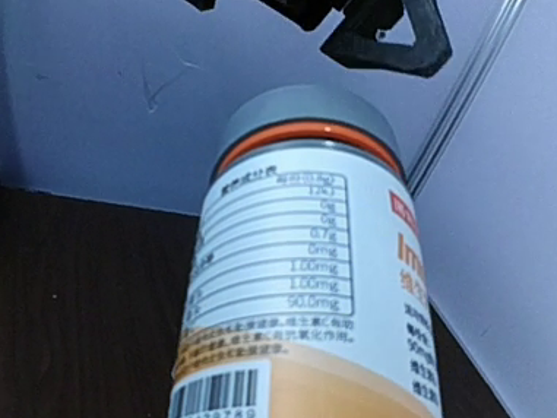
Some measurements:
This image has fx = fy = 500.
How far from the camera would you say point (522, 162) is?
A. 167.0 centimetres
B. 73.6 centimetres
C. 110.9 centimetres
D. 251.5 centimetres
B.

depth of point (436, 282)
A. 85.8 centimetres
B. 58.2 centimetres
A.

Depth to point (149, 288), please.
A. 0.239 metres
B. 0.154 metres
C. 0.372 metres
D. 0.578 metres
D.

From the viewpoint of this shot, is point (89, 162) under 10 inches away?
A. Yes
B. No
B.

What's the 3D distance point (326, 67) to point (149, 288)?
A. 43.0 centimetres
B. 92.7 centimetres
A.

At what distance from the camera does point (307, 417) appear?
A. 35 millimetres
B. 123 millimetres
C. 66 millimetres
C.

